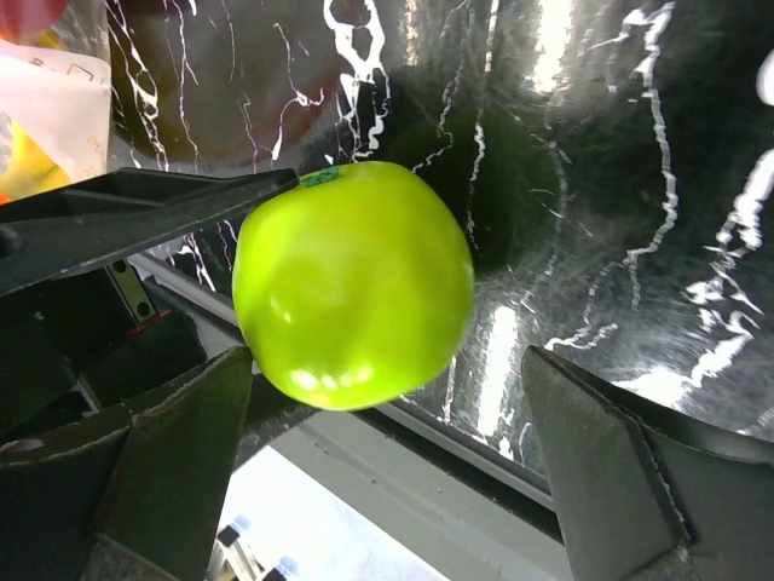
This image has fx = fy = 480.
<question>Can you confirm the jaws are lined up with the green apple @ (353, 266) to within 2 cm? Yes or no?</question>
<answer>no</answer>
<question>What's the distance to the green apple @ (353, 266) from the camera position? Reply in plain English.</question>
<answer>The depth at the green apple @ (353, 266) is 12.6 cm.</answer>
